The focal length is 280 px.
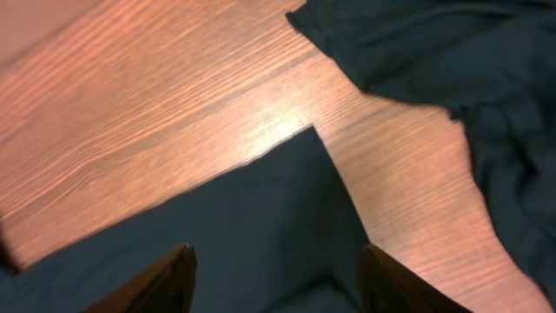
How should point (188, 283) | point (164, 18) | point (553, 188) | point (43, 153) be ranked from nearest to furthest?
point (188, 283) → point (553, 188) → point (164, 18) → point (43, 153)

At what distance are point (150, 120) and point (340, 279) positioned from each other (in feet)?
0.858

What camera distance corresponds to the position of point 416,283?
65 millimetres

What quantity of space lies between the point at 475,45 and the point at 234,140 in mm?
239

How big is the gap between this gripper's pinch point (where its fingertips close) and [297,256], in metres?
0.207

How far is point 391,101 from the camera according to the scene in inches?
10.79

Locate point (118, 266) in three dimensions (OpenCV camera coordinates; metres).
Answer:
(-0.178, 0.126, 0.317)

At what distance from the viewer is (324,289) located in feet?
0.938

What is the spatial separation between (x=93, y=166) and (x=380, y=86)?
0.319 meters

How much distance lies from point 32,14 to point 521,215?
554mm

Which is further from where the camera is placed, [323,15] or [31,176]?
[31,176]

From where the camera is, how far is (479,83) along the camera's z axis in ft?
0.813

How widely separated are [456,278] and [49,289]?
448 millimetres

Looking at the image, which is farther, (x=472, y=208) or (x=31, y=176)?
(x=31, y=176)

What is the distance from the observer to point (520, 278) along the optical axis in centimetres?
26.1

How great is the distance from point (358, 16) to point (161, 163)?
253mm

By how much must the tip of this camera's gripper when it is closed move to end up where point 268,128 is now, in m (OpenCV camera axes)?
(-0.007, -0.063, 0.196)

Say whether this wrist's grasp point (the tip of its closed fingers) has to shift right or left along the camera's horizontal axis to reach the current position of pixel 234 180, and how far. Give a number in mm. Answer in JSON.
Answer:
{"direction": "left", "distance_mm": 42}

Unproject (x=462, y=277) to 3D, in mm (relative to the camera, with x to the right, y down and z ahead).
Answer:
(180, 117, 268)

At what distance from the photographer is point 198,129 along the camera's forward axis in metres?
0.301

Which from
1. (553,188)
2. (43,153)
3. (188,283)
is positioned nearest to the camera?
(188,283)

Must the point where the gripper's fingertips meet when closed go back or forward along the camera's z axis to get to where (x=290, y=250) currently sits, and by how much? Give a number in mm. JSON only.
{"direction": "forward", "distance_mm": 195}

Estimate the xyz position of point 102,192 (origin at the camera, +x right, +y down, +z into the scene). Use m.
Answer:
(-0.196, 0.042, 0.318)

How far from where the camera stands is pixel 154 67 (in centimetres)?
30.7

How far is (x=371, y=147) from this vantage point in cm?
27.7

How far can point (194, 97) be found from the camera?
11.87 inches

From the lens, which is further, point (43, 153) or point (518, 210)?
point (43, 153)
